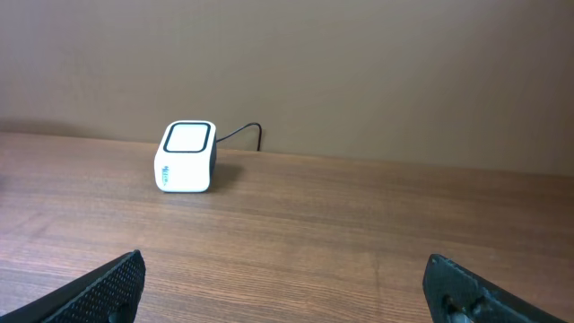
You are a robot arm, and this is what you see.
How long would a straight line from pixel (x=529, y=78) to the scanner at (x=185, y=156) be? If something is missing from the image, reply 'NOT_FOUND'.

A straight line from pixel (x=529, y=78) to the scanner at (x=185, y=156) would be 61.7 cm long.

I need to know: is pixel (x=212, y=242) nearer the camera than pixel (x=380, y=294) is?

No

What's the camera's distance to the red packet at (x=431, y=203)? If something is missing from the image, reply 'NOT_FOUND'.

NOT_FOUND

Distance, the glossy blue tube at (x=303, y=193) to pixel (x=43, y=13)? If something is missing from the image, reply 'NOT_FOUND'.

NOT_FOUND

